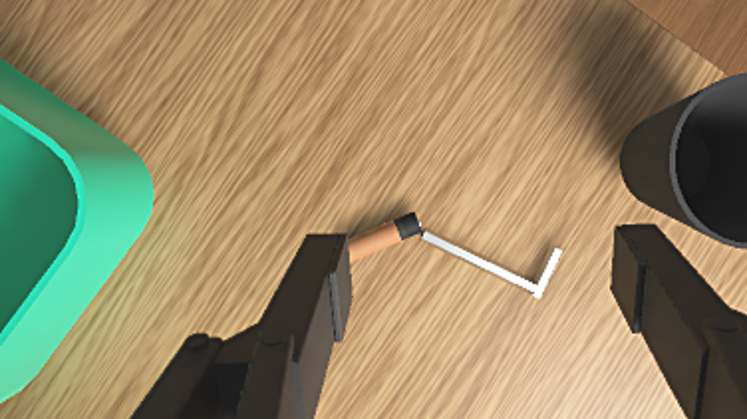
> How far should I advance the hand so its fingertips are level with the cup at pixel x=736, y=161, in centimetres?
The gripper's remaining advance to be level with the cup at pixel x=736, y=161 is 21.4 cm.
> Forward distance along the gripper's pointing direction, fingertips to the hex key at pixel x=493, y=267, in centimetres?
Counting only the direction the gripper points, the hex key at pixel x=493, y=267 is ahead of the jaw tips by 19.8 cm.
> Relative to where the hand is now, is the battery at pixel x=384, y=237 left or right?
The battery at pixel x=384, y=237 lies to the gripper's left.
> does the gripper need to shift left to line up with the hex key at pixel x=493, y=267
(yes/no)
no
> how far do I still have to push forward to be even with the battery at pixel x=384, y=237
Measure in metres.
For the fingertips to be even with the battery at pixel x=384, y=237, the arm must advance 0.193 m.
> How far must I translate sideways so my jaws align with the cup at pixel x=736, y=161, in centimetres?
I need to move sideways to line up with the cup at pixel x=736, y=161, and the move is 17.7 cm right.
